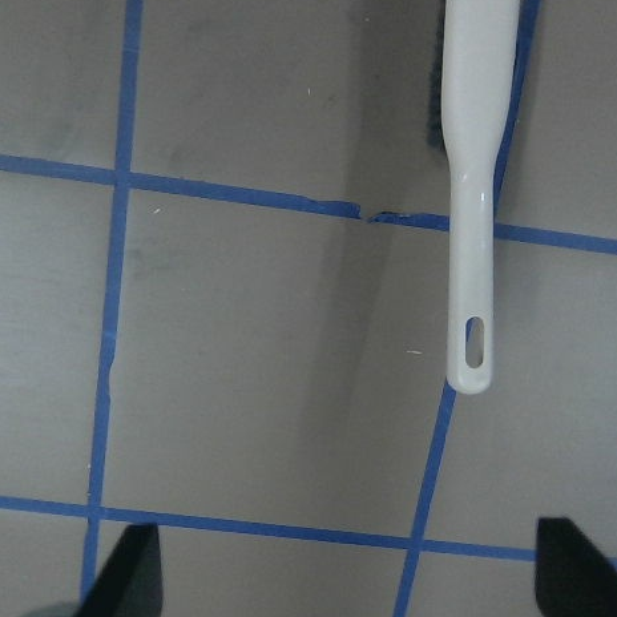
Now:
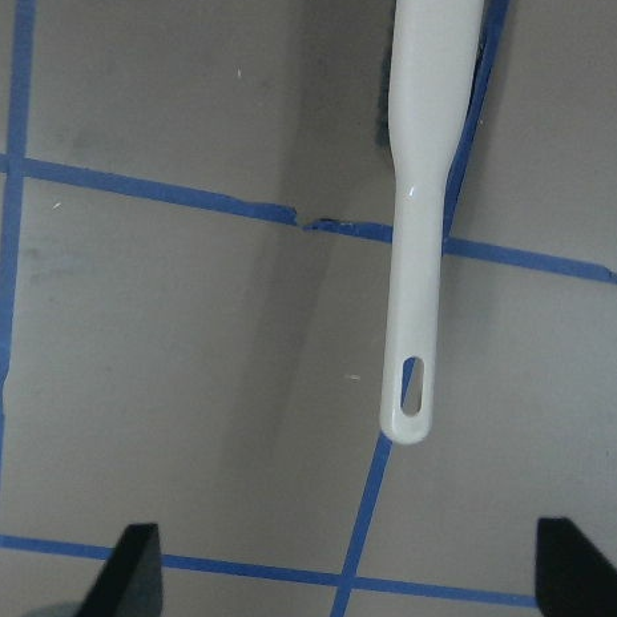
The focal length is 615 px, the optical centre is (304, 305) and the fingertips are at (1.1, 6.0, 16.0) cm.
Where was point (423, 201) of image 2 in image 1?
[476, 186]
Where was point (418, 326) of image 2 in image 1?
[477, 291]
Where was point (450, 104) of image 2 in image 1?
[494, 102]
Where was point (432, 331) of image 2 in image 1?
[489, 296]
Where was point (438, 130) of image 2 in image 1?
[485, 126]
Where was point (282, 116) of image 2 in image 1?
[346, 125]
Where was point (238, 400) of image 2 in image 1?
[313, 378]
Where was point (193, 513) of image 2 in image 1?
[275, 484]
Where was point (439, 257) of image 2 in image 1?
[492, 233]
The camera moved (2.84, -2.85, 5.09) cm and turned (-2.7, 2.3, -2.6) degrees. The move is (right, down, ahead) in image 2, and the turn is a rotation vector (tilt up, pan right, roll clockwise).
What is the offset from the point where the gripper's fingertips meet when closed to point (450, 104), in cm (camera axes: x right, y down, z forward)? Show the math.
In image 1: (494, 102)
Lens distortion: small
With the camera's turn undone = (494, 102) rotated by (2.7, -2.3, 2.6) degrees = (480, 80)
Parallax in x = 480 - 450 = 30 px
Pixels from centre = 480 - 304 = 176 px
Depth = (focal length × move right - pixels from centre × move ahead) / parallax = (615 × 2.84 - 176 × 5.09) / 30 = (1746.6 - 895.84) / 30 = 850.76 / 30 = 28.4 cm
Right of the camera = (x - centre x) × depth / focal length = (450 - 304) × 28.4 / 615 = 6.7 cm
Down from the camera = (y - centre y) × depth / focal length = (104 - 305) × 28.4 / 615 = -9.3 cm
Offset = (right, down, depth) - fingertips = (6.7, -9.3, 28.4) - (1.1, 6.0, 16.0) = (5.6, -15.3, 12.4) cm
Is that point where the fingertips would close? no
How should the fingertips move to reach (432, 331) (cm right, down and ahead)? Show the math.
In image 1: (489, 296)
Lens distortion: small
With the camera's turn undone = (489, 296) rotated by (2.7, -2.3, 2.6) degrees = (464, 275)
Parallax in y = 275 - 331 = -56 px
Pixels from centre = 275 - 305 = -30 px
Depth = (focal length × move down - pixels from centre × move ahead) / parallax = (615 × (-2.85) - (-30) × 5.09) / (-56) = (-1752.75 - (-152.7)) / (-56) = -1600.05 / (-56) = 28.6 cm
Right of the camera = (x - centre x) × depth / focal length = (432 - 304) × 28.6 / 615 = 6.0 cm
Down from the camera = (y - centre y) × depth / focal length = (331 - 305) × 28.6 / 615 = 1.2 cm
Offset = (right, down, depth) - fingertips = (6.0, 1.2, 28.6) - (1.1, 6.0, 16.0) = (4.9, -4.8, 12.6) cm
Is that point where the fingertips would close? no
